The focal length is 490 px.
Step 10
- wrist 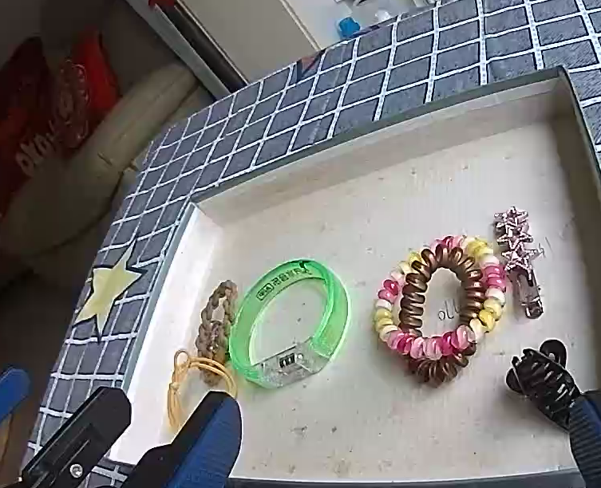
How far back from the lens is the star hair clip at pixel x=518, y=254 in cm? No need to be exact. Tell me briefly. Maybe 20 centimeters.
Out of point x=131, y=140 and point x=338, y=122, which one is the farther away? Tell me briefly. I'd go with point x=131, y=140.
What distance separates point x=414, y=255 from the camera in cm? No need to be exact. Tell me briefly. Depth: 25 centimeters.
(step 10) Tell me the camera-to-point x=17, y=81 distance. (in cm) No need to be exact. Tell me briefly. Approximately 202 centimeters.
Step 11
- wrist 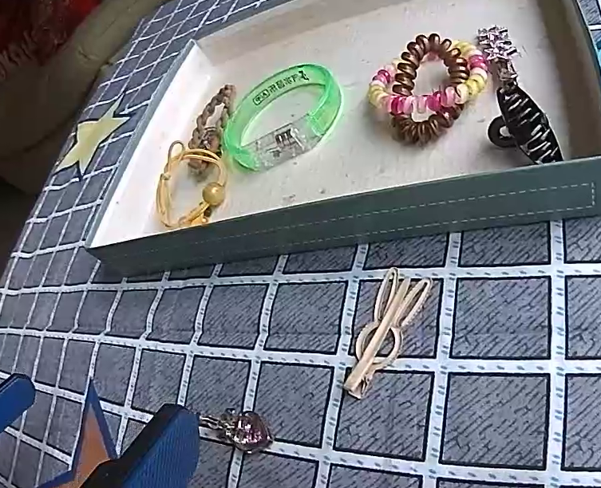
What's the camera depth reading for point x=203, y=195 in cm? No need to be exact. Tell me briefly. 29 centimeters or so.
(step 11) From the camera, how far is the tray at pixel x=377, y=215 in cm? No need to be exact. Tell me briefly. About 20 centimeters from the camera.
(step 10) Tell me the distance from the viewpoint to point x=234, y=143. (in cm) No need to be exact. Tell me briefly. Roughly 50 centimeters.
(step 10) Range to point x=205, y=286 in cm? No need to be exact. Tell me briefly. 37 centimeters, roughly.
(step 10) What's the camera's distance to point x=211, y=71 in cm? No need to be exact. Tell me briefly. Close to 138 centimeters.
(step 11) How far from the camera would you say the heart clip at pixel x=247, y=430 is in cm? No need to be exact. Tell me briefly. 20 centimeters or so.
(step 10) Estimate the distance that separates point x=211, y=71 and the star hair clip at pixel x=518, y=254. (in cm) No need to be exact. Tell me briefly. About 134 centimeters apart.
